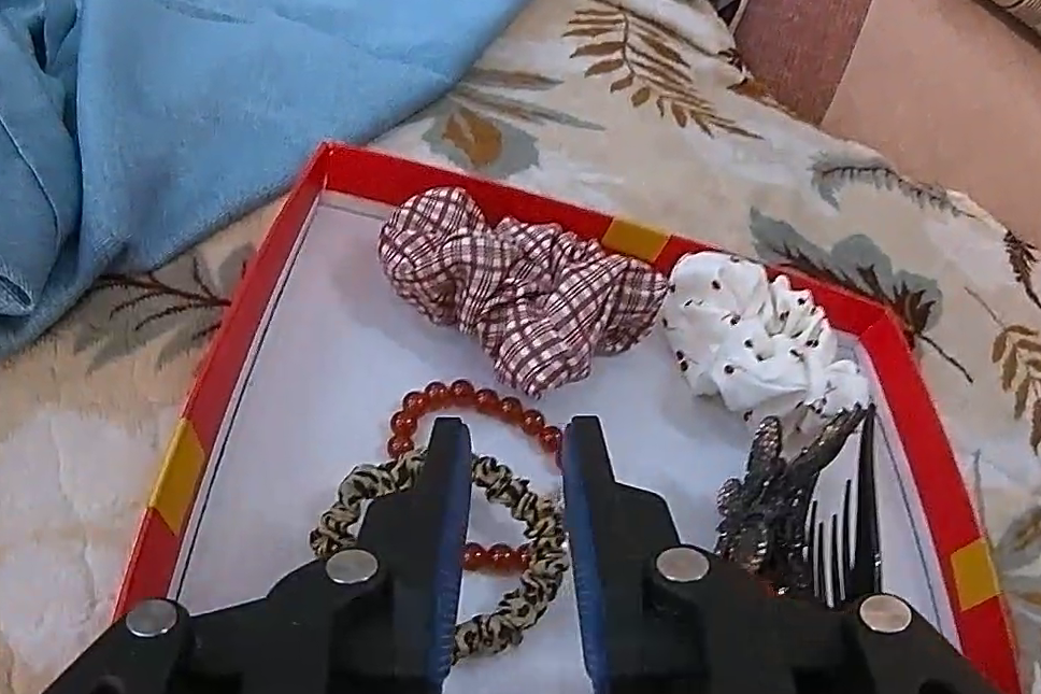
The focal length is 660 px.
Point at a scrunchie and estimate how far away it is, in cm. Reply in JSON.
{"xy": [544, 300], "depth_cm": 19.2}
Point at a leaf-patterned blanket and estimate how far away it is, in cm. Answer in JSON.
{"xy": [616, 97], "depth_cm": 40.4}
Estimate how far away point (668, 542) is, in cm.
8.6
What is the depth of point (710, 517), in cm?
19.6
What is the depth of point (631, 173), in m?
0.343
